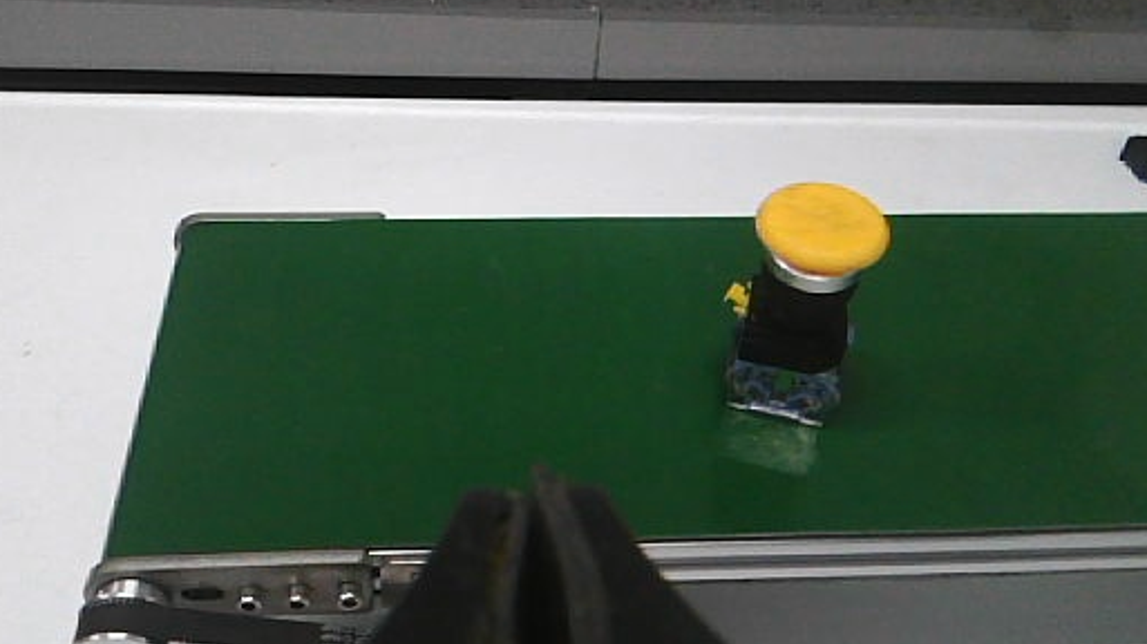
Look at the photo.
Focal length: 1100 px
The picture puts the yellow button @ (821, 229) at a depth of 334 millimeters.
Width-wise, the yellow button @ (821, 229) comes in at 39 millimeters.
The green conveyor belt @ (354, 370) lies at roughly 376 millimeters from the camera.
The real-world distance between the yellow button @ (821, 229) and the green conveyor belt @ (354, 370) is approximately 160 millimeters.
